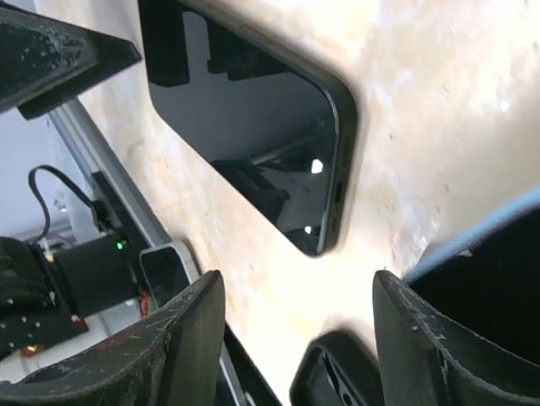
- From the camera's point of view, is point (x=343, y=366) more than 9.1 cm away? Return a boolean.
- True
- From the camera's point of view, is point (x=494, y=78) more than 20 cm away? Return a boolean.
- False
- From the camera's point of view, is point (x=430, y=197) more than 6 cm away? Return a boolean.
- True
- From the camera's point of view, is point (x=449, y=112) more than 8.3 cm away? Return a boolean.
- True
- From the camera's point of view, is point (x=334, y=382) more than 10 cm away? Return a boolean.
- True
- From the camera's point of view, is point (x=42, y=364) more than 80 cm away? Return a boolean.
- False
